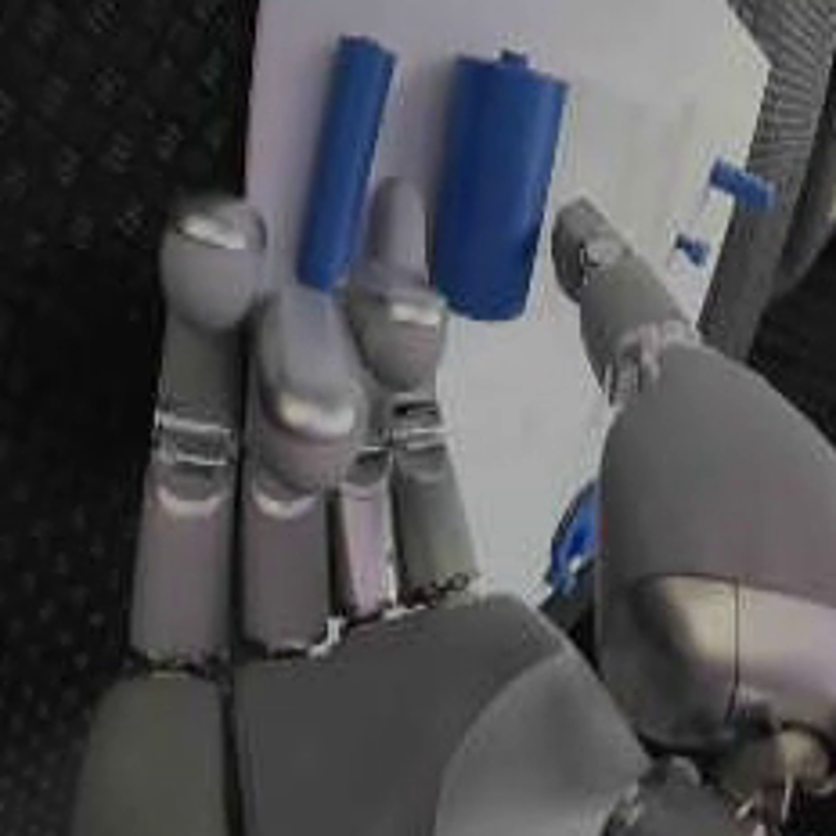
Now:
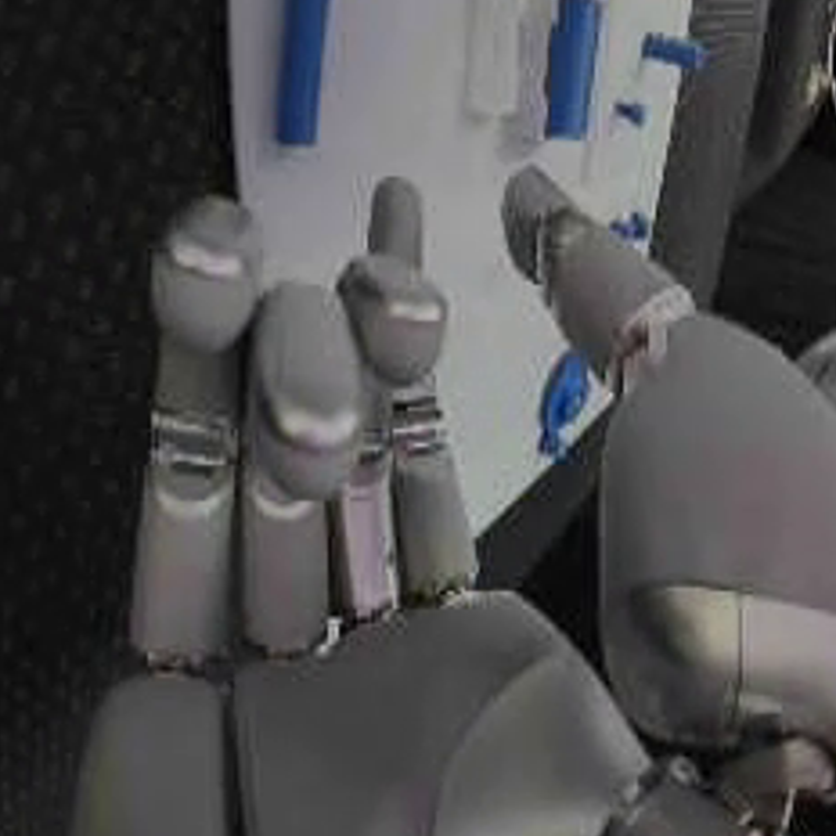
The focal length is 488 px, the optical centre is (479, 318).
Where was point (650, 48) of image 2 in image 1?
[716, 177]
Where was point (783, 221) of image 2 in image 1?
[801, 335]
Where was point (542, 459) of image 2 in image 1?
[548, 587]
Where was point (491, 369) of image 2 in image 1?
[509, 504]
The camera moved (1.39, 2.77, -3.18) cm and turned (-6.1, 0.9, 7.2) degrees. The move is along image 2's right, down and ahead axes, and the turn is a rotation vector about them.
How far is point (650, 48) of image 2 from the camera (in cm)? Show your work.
Same point in image 1: (716, 177)
Lens distortion: too large to triangulate
Depth by eye ~ 31.0 cm
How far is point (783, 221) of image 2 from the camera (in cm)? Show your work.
Same point in image 1: (801, 335)
Lens distortion: too large to triangulate
Depth by eye ~ 194.0 cm
